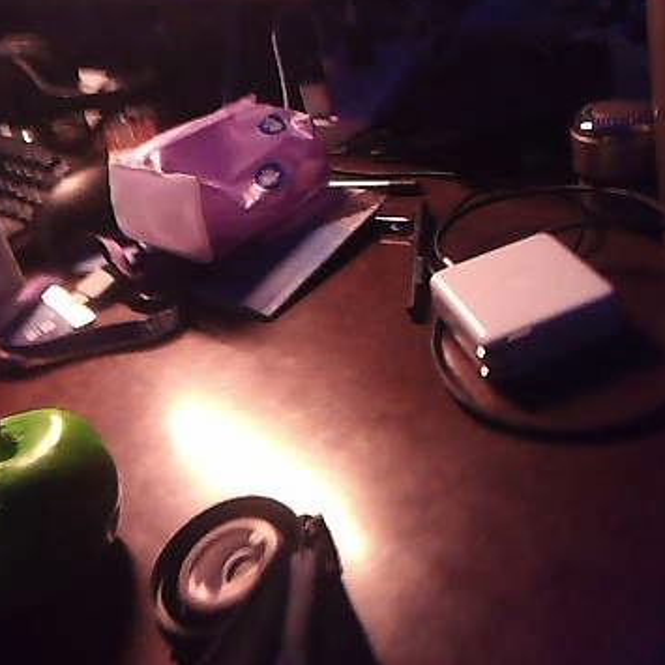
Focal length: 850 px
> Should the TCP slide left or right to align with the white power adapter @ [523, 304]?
right
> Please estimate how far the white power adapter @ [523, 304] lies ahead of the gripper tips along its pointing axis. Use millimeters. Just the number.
299
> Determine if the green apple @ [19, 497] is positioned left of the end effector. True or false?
True
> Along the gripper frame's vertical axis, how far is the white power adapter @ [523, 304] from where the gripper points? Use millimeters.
down: 186
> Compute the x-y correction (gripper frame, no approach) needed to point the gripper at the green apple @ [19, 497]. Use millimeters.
left: 139 / down: 188
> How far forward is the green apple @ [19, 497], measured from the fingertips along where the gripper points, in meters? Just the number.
0.169
